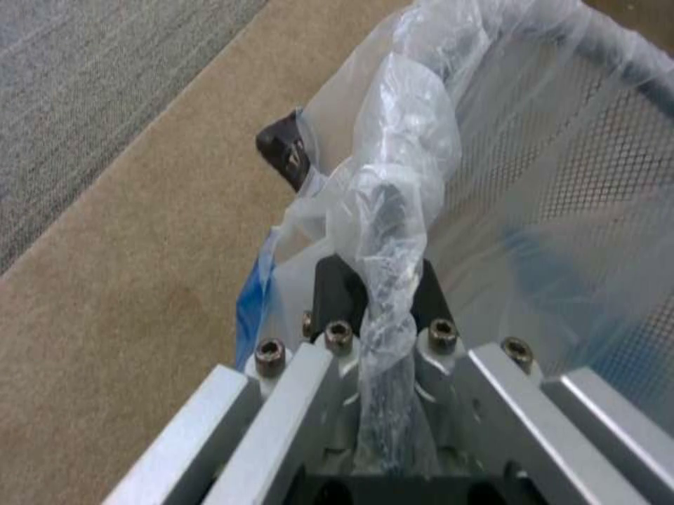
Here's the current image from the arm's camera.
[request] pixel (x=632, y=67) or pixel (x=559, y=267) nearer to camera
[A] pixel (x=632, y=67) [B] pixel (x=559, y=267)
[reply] [A] pixel (x=632, y=67)
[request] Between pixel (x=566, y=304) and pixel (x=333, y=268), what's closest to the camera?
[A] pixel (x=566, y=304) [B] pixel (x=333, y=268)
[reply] [B] pixel (x=333, y=268)
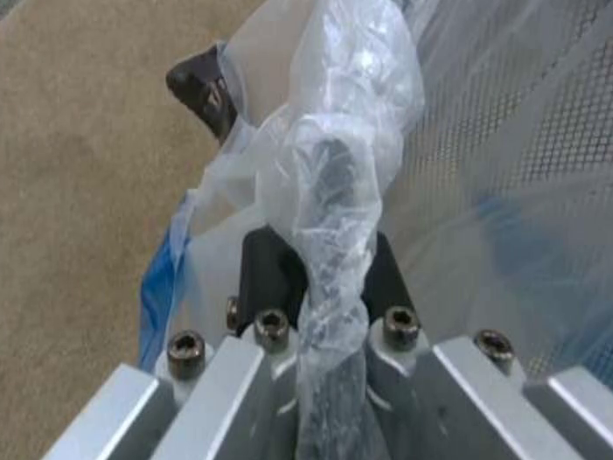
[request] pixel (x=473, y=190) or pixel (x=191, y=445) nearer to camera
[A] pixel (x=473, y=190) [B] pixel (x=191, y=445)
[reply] [B] pixel (x=191, y=445)
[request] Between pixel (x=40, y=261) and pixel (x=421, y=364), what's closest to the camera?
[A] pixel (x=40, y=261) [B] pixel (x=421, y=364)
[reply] [B] pixel (x=421, y=364)
